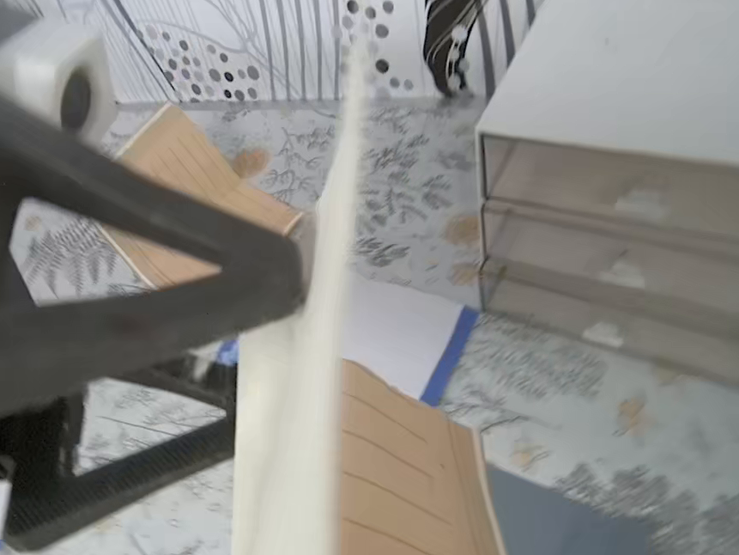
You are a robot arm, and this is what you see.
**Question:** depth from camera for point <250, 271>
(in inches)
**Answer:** 4 in

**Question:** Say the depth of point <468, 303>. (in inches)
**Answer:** 17 in

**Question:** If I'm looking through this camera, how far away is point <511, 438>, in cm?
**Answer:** 38 cm

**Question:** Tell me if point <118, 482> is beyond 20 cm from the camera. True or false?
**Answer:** false

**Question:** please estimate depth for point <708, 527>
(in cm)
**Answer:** 34 cm

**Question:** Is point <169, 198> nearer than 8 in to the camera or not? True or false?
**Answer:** true

